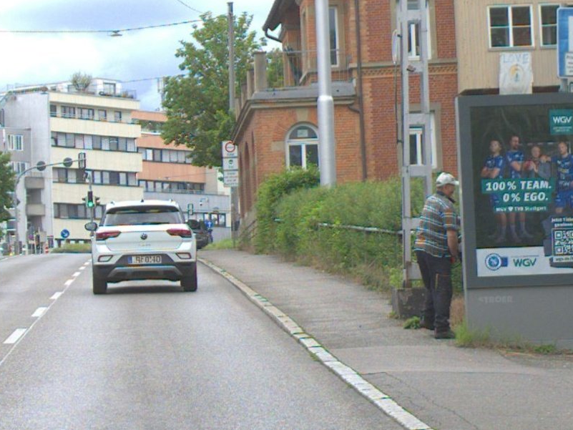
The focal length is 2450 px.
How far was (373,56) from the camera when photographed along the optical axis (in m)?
73.5

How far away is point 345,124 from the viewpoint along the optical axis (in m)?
59.4

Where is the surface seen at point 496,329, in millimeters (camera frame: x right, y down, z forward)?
(2114, 1147, 24851)

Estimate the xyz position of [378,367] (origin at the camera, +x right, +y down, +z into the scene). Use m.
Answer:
(0.83, 1.36, 22.11)

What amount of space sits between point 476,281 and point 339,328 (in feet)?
9.26

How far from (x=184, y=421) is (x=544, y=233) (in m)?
8.45

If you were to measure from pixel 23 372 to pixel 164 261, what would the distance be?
18.2m

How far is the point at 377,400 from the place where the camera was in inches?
747

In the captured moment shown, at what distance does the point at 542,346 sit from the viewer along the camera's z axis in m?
24.8

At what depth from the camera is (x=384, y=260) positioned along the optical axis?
1596 inches

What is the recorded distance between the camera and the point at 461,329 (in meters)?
25.6

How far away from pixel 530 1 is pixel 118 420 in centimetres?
5579

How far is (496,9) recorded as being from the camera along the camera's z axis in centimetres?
7181

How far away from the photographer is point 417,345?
2517 centimetres

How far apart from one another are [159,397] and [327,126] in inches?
2123

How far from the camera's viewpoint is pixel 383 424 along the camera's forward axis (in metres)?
17.0

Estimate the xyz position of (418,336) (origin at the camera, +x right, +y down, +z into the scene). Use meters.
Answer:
(1.40, 1.29, 26.27)
